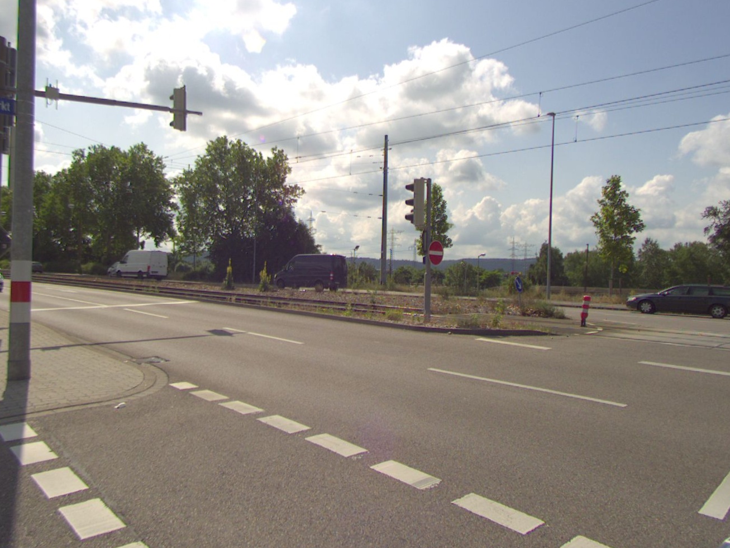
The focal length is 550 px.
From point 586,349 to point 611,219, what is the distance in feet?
103

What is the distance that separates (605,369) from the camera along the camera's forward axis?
8276mm

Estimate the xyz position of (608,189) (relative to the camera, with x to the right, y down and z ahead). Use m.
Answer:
(16.67, -5.32, 37.72)

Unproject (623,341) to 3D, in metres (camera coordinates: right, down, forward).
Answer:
(5.31, 1.27, 11.41)

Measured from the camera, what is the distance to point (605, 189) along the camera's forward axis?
38.2 m

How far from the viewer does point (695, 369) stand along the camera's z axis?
8.42 meters

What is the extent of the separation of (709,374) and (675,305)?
2253cm

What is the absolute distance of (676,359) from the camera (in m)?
9.43

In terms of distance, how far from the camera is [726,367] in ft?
28.9

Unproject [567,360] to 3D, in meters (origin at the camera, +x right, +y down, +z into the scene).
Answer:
(3.33, 1.27, 8.91)

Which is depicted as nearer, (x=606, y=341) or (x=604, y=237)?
(x=606, y=341)

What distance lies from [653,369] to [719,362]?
1664 millimetres

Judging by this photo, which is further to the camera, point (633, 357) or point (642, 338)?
point (642, 338)

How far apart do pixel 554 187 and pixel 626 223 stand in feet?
16.4

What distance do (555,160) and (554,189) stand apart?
183 cm

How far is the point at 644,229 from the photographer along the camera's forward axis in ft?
119

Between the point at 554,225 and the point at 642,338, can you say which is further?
the point at 554,225

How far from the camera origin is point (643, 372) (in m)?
8.13

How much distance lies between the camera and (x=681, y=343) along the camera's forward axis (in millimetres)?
11544

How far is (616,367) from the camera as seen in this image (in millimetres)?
8450

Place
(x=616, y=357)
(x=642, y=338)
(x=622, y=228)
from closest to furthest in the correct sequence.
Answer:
(x=616, y=357) < (x=642, y=338) < (x=622, y=228)

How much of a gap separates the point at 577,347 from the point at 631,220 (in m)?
29.7

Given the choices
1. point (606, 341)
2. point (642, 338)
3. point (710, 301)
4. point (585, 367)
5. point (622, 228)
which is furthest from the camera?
point (622, 228)
